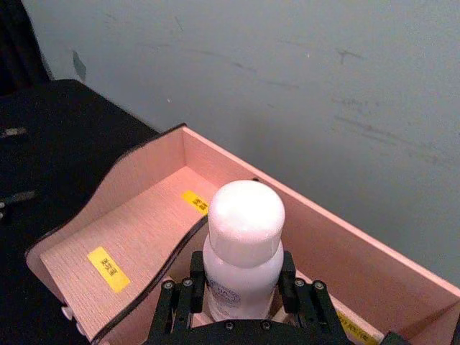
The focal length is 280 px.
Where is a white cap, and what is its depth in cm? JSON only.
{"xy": [246, 210], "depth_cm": 11.8}
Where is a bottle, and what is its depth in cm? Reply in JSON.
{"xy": [243, 246], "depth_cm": 11.6}
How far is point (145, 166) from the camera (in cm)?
29.3
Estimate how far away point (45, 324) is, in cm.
28.4
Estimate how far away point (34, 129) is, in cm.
54.8
